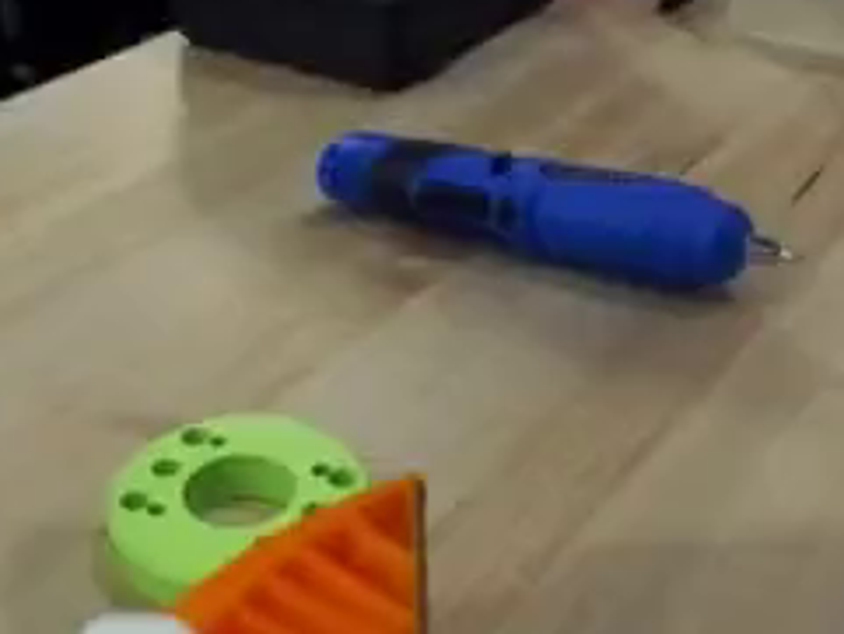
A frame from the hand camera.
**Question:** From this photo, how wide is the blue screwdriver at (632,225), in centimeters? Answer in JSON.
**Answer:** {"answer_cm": 4.1}

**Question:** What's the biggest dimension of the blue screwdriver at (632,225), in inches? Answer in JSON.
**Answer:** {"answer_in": 8.9}

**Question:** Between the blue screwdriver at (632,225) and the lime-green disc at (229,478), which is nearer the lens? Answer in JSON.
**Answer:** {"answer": "lime-green disc"}

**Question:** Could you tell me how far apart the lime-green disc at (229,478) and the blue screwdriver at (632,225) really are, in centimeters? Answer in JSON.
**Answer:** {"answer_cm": 22.1}

